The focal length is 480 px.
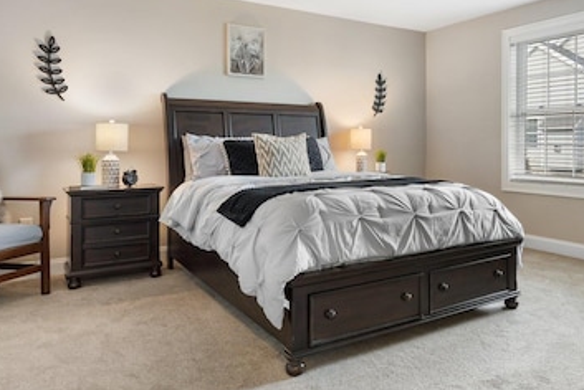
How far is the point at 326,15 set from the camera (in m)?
5.17

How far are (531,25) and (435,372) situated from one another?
376cm

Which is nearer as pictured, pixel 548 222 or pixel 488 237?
pixel 488 237

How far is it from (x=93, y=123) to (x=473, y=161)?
389 centimetres

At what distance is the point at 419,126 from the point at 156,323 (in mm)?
4044

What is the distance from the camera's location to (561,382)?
2167 mm

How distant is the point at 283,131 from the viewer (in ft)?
16.0

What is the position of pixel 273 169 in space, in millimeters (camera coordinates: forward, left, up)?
(4033, 138, 225)

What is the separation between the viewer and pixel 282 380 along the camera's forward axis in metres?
2.30

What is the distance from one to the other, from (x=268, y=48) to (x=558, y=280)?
339 centimetres

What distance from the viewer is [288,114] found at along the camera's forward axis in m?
4.91

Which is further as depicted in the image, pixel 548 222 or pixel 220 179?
pixel 548 222

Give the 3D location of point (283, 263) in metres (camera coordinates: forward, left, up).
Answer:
(2.31, 0.03, -0.31)

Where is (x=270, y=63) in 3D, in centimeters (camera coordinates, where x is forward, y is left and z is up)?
(491, 21, 136)

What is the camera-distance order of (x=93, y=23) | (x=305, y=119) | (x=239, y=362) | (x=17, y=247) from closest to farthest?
(x=239, y=362) < (x=17, y=247) < (x=93, y=23) < (x=305, y=119)

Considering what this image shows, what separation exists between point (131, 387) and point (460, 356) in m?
1.57

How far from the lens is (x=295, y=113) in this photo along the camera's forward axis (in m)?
4.94

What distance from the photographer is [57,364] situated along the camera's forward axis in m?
2.55

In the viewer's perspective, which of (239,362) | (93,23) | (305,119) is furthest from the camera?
(305,119)

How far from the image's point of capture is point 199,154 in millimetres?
4156

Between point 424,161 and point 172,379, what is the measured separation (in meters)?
4.43

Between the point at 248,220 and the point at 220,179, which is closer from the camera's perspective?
the point at 248,220

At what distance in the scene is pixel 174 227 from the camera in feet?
12.9
